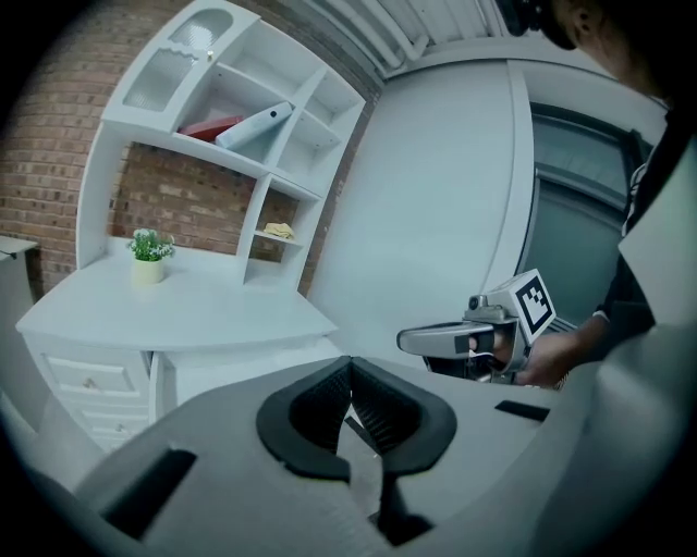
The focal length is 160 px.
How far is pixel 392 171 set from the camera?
35.57 inches

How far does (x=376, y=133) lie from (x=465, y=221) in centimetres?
99.3

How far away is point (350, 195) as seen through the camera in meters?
1.129

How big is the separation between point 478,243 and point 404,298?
42.8 cm

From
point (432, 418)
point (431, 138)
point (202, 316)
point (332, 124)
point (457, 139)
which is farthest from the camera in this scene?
point (332, 124)

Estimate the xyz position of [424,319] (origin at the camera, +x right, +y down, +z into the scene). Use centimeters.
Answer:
(35.4, 20.5, 71.7)

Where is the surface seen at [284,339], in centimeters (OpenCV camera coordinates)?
(-20.1, 20.3, 47.9)

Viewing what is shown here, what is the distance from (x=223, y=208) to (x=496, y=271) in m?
1.326

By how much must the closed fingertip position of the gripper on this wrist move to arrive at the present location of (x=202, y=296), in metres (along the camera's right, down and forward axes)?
(-0.528, 0.021, 0.358)

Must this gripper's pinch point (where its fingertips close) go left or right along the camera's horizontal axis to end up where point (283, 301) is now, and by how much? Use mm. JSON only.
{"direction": "left", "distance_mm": 295}

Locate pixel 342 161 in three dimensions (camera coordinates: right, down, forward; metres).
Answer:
(-0.046, -0.873, 1.104)

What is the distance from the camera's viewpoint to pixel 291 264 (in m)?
0.897

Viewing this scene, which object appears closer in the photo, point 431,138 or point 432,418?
point 432,418

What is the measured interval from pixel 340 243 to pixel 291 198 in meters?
0.442

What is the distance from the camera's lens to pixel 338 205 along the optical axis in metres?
1.203

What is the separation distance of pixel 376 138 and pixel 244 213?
42.15 inches

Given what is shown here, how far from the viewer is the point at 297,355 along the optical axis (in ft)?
1.890

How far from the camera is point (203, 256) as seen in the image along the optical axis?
666 mm

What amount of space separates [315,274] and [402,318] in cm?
77.1

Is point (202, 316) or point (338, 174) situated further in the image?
point (338, 174)

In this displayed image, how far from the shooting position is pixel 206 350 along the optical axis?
13.62 inches

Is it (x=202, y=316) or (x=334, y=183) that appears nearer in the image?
(x=202, y=316)

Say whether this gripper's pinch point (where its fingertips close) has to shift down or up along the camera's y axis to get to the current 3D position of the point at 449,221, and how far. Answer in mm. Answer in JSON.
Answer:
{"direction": "up", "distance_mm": 308}

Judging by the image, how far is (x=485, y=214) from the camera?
1.857ft

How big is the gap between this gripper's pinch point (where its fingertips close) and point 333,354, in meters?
0.549

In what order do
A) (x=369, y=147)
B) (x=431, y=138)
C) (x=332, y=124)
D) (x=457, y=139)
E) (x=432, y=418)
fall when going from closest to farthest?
1. (x=432, y=418)
2. (x=457, y=139)
3. (x=431, y=138)
4. (x=332, y=124)
5. (x=369, y=147)

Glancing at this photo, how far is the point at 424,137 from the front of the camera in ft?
2.505
